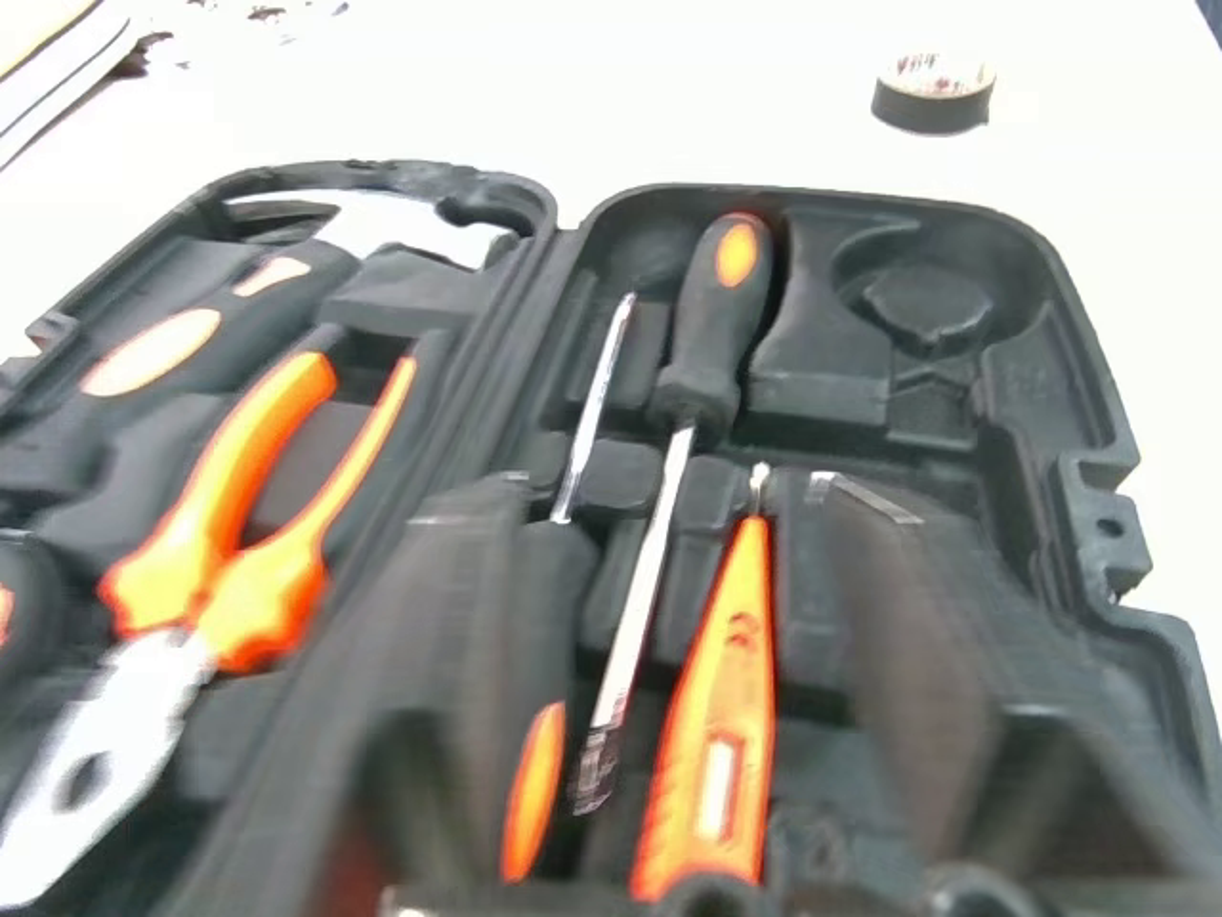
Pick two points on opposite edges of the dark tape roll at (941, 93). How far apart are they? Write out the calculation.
Actual size ≈ 4.7 cm
Edge pixels: (878, 81), (988, 103)
Size in the image = √((988 − 878)² + (103 − 81)²) = 112 px
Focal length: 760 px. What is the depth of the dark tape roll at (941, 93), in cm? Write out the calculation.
Distance from the camera = focal length × actual size ÷ size in the image = 760 × 4.7 ÷ 112 = 31.9 cm
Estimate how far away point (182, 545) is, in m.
0.159
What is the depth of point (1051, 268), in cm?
20.6
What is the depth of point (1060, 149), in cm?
30.1
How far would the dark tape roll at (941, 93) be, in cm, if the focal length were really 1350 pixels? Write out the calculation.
Distance from the camera = focal length × actual size ÷ size in the image = 1350 × 4.7 ÷ 112 = 56.7 cm
